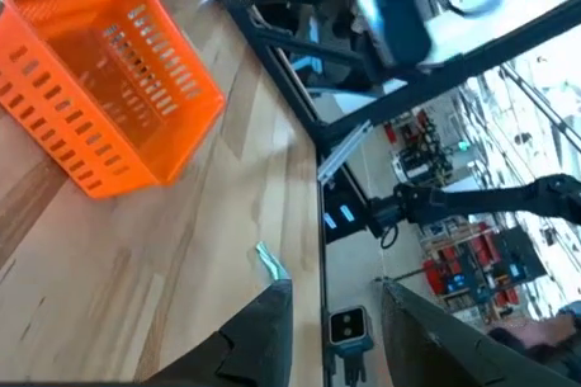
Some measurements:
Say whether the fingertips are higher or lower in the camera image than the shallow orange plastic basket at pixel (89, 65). lower
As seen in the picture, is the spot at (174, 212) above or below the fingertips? above
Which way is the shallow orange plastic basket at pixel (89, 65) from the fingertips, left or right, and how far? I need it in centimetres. left by 16.7
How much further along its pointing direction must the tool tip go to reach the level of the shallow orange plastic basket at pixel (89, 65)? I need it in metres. 0.221
